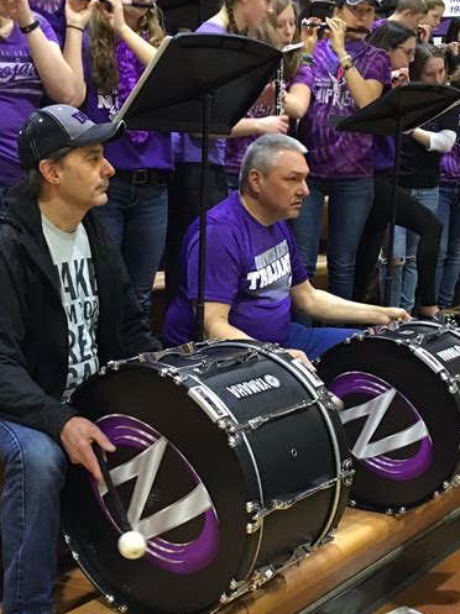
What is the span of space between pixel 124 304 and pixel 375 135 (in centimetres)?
177

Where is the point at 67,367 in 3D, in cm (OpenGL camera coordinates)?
(-40, -15, -217)

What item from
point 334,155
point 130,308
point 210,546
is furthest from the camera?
point 334,155

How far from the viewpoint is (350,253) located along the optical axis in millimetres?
3779

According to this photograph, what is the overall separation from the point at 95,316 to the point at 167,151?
2.71ft

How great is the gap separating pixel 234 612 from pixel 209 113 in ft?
4.48

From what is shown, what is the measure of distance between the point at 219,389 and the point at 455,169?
3.47m

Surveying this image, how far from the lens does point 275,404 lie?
1977 millimetres

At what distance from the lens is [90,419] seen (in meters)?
2.02

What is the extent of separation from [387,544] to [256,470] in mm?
1037

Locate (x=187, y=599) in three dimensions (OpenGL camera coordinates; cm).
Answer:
(-9, -63, -191)

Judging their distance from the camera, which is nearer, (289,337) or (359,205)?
(289,337)

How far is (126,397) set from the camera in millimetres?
1946

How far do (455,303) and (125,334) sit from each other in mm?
3822

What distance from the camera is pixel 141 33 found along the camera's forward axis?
3.02 metres

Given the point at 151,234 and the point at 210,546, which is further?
the point at 151,234

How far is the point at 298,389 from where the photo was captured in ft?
6.77

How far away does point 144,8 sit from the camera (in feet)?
9.52

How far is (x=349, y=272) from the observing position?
382 centimetres

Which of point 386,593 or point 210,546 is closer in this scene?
point 210,546

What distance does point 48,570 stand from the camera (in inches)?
74.7

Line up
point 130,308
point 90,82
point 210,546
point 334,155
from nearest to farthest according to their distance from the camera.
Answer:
point 210,546
point 130,308
point 90,82
point 334,155

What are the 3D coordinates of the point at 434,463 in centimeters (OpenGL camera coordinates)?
(61, -47, -266)
